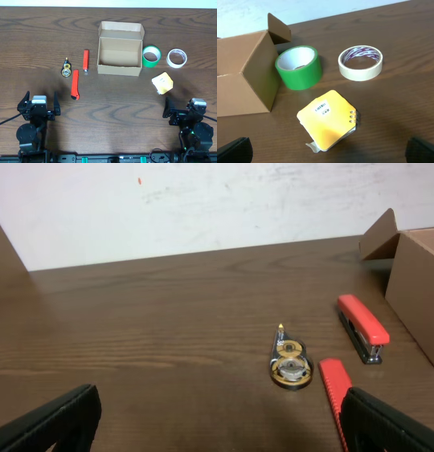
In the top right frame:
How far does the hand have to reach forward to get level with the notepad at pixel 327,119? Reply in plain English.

About 0.136 m, forward only.

